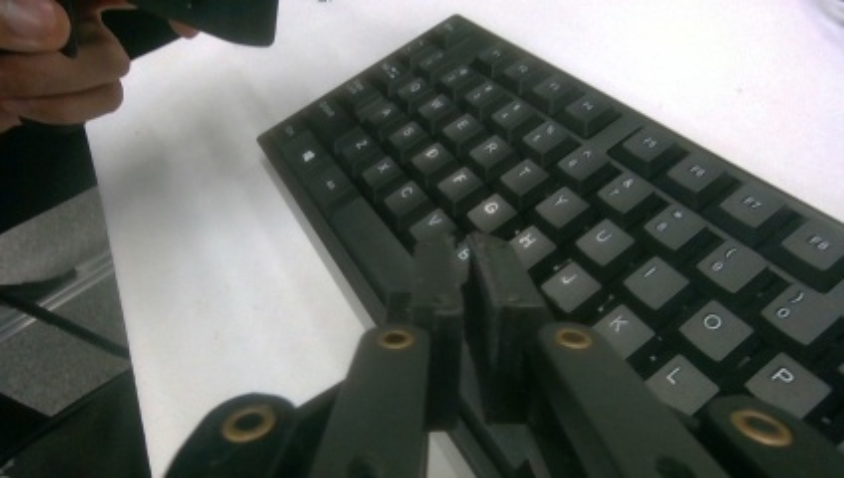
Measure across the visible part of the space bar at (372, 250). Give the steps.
True size ≈ 1.6 cm
Endpoints: (357, 262), (393, 237)
Size in pixels = √((393 − 357)² + (262 − 237)²) = 44 px
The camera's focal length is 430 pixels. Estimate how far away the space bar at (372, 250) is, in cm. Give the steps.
Depth = focal length × true size ÷ size in pixels = 430 × 1.6 ÷ 44 = 15.6 cm
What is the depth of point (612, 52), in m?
0.220
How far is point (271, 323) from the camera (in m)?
0.170
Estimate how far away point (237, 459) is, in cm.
4.9
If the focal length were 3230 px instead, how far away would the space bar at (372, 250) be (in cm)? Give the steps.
Depth = focal length × true size ÷ size in pixels = 3230 × 1.6 ÷ 44 = 117.5 cm
